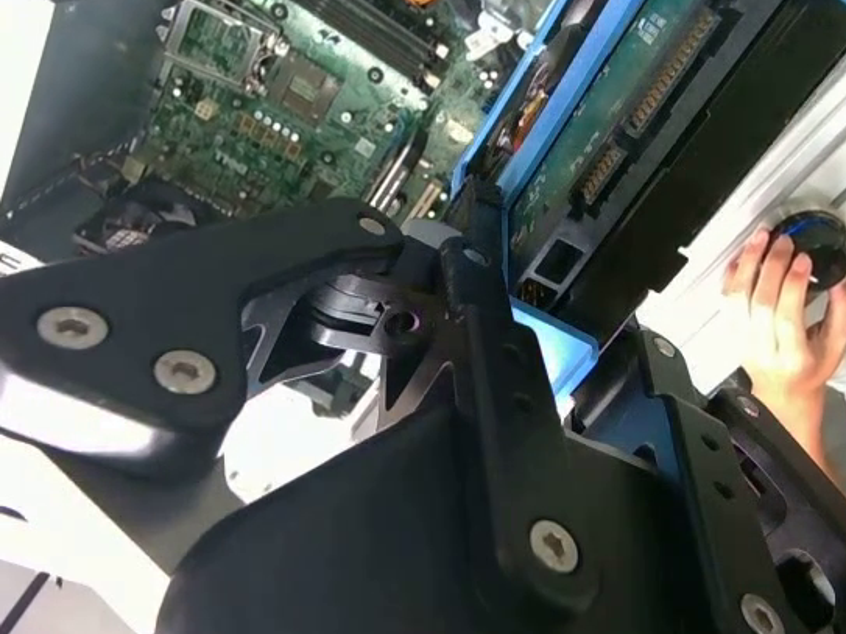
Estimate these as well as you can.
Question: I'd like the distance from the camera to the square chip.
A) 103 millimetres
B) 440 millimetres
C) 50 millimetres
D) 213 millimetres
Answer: B

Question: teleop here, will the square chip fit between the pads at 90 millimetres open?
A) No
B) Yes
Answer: B

